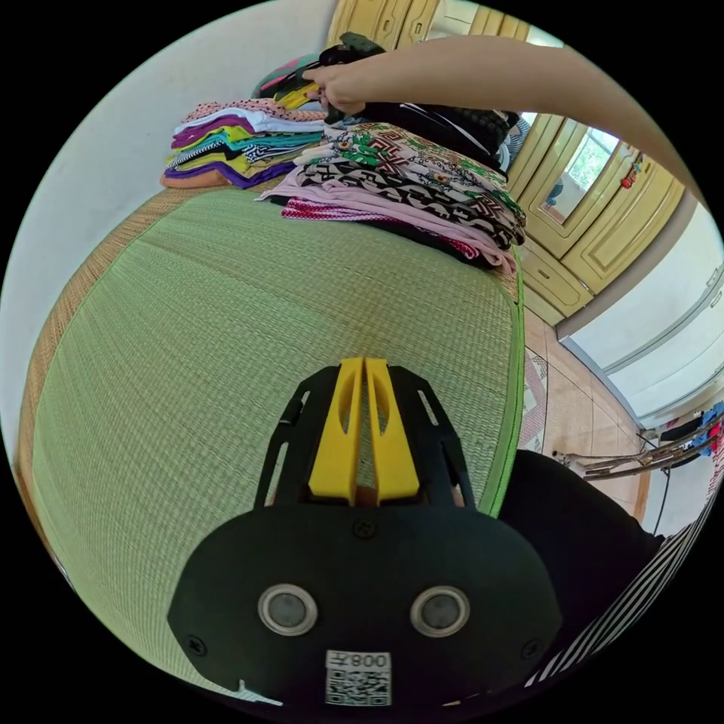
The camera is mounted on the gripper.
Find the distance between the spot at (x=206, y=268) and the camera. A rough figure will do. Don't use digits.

Sixteen centimetres.

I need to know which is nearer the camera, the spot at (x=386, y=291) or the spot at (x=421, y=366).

The spot at (x=421, y=366).

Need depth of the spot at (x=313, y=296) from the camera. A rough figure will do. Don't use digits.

Sixteen centimetres.

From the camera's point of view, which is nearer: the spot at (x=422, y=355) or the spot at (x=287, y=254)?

The spot at (x=422, y=355).

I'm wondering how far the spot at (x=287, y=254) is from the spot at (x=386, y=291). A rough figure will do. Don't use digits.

Ten centimetres.

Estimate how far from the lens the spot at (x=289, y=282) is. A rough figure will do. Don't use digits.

Sixteen centimetres.

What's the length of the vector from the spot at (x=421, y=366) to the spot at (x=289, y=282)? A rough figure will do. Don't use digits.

Twelve centimetres.

